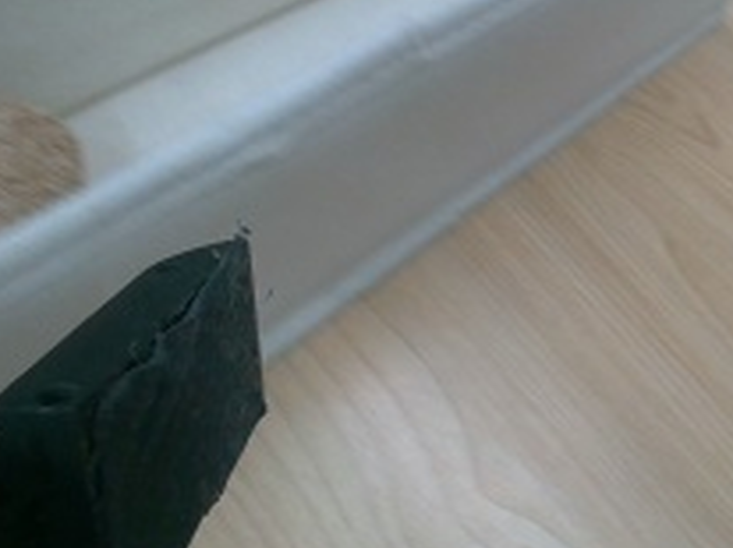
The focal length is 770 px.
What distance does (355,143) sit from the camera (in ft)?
0.599

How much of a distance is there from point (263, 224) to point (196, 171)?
33 mm

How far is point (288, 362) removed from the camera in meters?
0.240

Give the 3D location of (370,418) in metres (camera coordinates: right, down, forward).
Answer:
(0.002, 0.042, 0.232)

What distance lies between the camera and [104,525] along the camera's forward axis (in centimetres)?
7.0

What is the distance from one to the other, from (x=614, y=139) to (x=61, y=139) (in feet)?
0.606

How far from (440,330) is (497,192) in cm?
5.6

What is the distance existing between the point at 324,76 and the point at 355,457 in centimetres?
11.6

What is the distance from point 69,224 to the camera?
5.64 inches

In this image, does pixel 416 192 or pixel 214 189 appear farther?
pixel 416 192

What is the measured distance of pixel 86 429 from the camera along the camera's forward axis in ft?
0.222

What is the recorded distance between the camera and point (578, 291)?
25.2 cm

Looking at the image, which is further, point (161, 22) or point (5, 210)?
point (161, 22)

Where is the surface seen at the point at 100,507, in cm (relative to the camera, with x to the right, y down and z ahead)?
(-2.1, 1.9, 6.9)

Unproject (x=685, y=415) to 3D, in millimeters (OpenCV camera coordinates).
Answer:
(100, 45, 233)

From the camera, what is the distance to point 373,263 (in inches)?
9.70

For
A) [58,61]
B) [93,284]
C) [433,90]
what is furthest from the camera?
[58,61]

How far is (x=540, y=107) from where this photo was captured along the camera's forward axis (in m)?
0.244

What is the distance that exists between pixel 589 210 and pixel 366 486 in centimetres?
12.1

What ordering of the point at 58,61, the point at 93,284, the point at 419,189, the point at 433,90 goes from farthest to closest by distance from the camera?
the point at 58,61, the point at 419,189, the point at 433,90, the point at 93,284

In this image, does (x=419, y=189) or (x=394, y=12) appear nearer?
(x=419, y=189)

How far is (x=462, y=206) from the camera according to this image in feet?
0.851

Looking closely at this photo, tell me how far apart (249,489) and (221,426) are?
0.140m
